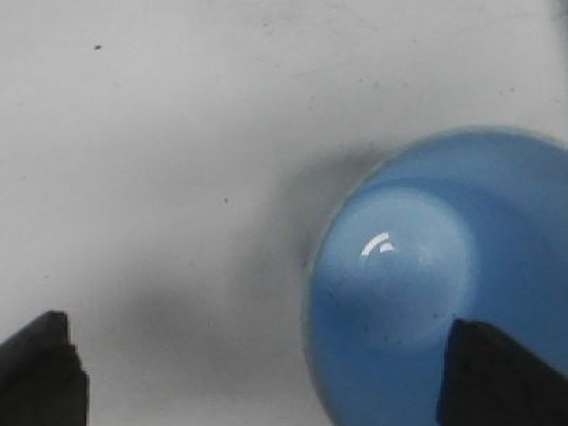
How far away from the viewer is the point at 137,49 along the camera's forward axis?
8.49 inches

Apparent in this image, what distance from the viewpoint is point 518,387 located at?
0.093m

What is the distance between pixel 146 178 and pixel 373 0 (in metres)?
0.093

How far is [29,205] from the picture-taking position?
0.213 meters

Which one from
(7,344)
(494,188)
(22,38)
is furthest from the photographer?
(22,38)

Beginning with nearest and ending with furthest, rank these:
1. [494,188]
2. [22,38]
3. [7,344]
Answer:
[7,344] → [494,188] → [22,38]

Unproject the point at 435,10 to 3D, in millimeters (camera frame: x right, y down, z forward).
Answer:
(49, -66, 223)

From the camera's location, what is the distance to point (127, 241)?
0.215 m

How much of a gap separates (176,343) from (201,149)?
0.062 metres

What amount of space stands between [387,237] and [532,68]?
0.073 m

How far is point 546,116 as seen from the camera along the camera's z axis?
226 mm

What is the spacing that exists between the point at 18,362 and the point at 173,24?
0.148 m

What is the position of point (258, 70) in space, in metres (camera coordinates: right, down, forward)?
(-0.008, -0.046, 0.218)

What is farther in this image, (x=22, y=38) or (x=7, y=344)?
(x=22, y=38)

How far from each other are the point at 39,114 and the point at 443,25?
5.20 inches

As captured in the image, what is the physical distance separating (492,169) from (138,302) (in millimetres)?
114

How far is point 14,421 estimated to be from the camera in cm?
8.9

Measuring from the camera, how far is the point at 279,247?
219 mm

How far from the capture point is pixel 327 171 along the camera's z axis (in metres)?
0.220

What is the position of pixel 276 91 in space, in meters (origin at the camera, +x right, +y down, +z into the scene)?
(-0.002, -0.039, 0.219)

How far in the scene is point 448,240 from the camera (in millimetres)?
222
